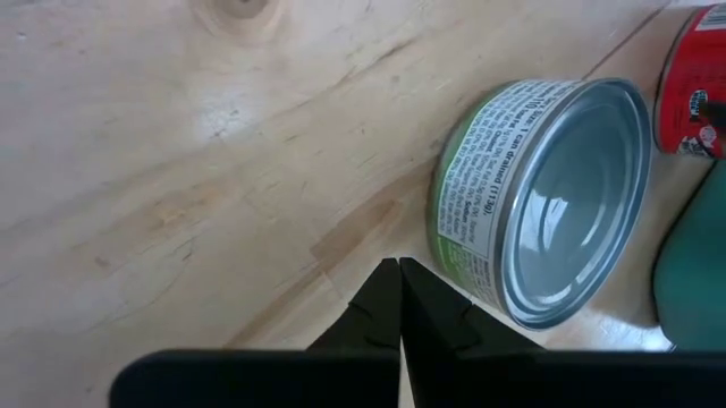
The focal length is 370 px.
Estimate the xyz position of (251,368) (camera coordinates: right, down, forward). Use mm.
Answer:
(-11, 15, 35)

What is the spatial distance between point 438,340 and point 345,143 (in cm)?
5.8

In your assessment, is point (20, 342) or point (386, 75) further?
point (386, 75)

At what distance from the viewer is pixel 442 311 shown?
72mm

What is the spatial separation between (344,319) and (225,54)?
61mm

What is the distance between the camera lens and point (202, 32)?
7.5 cm

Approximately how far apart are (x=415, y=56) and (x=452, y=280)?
7.6 centimetres

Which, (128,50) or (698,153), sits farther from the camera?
(698,153)

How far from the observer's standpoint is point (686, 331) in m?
0.277

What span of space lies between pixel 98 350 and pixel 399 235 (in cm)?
8.6

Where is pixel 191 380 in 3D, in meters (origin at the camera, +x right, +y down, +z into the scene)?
(-0.017, 0.017, 0.035)

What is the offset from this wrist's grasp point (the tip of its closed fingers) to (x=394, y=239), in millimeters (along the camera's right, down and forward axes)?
(-1, -8, 14)

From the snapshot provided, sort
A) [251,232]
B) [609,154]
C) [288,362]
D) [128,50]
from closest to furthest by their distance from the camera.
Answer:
[288,362] → [128,50] → [251,232] → [609,154]

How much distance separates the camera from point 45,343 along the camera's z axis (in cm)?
7.6

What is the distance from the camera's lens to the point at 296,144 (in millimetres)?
94

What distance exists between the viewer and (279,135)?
0.298 feet

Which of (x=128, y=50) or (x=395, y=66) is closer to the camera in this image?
(x=128, y=50)

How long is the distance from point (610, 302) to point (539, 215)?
0.197 m

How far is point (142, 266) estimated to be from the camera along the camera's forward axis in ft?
0.269

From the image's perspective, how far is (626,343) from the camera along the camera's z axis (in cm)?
29.5

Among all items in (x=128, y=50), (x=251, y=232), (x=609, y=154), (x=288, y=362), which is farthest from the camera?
(x=609, y=154)

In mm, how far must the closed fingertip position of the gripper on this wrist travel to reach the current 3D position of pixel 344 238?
19

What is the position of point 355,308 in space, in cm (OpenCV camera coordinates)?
(-0.2, 2.0, 7.3)

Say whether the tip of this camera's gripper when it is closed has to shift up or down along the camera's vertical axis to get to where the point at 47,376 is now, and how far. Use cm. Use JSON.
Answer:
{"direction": "down", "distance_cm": 1.7}

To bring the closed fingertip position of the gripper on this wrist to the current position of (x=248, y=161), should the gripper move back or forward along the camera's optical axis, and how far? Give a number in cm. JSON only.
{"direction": "back", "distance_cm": 2.1}

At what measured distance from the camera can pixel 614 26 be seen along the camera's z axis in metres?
0.159

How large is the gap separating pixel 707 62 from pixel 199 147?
23.7 centimetres
